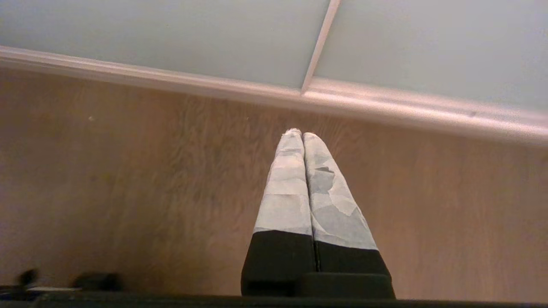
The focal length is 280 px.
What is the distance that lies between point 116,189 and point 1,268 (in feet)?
0.964

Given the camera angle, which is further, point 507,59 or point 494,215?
point 494,215

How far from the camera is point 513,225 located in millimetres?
769

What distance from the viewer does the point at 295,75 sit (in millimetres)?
634

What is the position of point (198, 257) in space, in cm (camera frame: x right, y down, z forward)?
(-19.2, 25.1, 67.4)

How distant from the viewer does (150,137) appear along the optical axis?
732mm

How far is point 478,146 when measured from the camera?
814mm

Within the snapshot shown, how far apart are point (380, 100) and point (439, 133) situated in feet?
0.831

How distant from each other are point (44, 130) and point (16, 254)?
0.305 meters

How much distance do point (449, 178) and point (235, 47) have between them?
2.213ft

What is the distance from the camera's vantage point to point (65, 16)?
53.5 centimetres

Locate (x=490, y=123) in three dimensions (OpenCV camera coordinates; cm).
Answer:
(58.1, -8.4, 74.8)

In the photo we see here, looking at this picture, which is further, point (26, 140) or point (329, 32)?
point (26, 140)

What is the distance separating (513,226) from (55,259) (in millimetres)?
1192

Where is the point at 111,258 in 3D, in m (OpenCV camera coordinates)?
(-0.397, 0.248, 0.657)

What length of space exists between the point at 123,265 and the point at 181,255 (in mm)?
137

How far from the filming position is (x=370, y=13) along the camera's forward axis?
0.432 meters

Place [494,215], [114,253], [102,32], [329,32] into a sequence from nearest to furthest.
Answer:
[329,32]
[102,32]
[114,253]
[494,215]

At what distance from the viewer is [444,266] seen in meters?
0.721

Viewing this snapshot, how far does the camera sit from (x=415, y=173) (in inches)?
30.41

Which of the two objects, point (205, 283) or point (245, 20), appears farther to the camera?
point (205, 283)

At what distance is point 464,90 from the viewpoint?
615 mm

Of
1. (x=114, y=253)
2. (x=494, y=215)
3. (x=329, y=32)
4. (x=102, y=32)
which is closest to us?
(x=329, y=32)
